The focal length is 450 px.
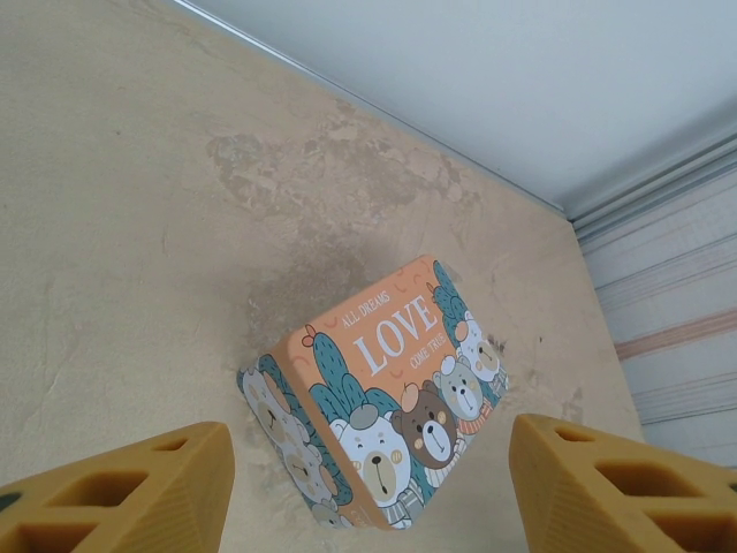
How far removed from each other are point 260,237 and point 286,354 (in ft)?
0.46

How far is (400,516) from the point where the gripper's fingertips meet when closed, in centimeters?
18.7

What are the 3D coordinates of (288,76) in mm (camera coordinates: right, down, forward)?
(-80, -208, 472)

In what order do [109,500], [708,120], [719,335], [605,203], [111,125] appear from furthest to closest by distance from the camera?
[605,203], [708,120], [719,335], [111,125], [109,500]

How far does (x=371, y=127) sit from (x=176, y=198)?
10.88 inches

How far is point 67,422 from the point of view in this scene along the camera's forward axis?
0.23m

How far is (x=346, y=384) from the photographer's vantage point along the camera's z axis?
265 mm

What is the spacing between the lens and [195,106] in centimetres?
37.6

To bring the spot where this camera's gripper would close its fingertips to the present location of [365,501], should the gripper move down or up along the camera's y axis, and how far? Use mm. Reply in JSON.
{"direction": "down", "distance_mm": 93}

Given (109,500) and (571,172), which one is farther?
(571,172)

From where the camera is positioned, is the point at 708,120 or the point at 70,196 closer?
the point at 70,196

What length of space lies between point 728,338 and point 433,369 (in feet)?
1.95

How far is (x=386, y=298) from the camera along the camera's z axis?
0.32 meters

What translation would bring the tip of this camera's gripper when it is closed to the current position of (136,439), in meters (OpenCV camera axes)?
(-0.129, 0.059, 0.156)

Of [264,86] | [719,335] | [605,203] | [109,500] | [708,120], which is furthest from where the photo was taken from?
[605,203]

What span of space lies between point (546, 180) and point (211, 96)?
2.175ft

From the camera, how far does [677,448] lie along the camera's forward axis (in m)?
0.67

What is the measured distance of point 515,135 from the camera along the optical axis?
2.399 feet

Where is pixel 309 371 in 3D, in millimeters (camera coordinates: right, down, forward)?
(-31, 55, 252)

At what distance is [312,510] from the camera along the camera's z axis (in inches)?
11.52

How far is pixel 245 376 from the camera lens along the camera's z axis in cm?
29.0

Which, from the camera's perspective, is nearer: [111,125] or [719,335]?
[111,125]

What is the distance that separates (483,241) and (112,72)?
1.442ft

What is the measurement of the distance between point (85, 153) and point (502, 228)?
0.51 metres

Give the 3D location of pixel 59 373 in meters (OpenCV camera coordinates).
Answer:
(-0.165, 0.054, 0.240)

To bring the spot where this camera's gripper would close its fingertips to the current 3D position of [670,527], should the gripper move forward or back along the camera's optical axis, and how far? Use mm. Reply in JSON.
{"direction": "back", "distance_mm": 36}

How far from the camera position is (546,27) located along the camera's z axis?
56.3 centimetres
